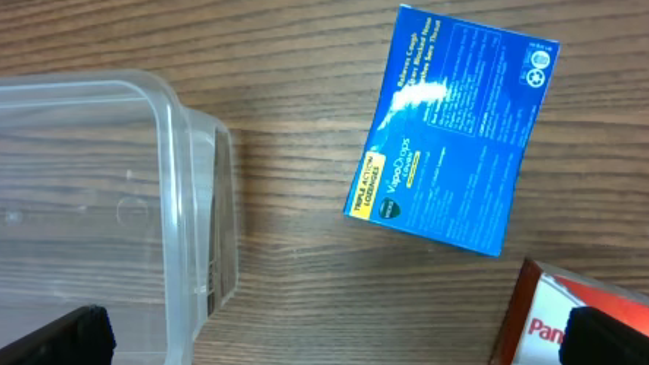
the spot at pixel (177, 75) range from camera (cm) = 28.8
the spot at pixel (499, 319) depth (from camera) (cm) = 26.7
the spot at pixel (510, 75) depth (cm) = 23.2
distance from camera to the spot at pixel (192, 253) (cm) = 19.7
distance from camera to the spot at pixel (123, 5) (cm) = 29.1
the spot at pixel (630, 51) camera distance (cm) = 24.9
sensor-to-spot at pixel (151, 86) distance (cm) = 18.4
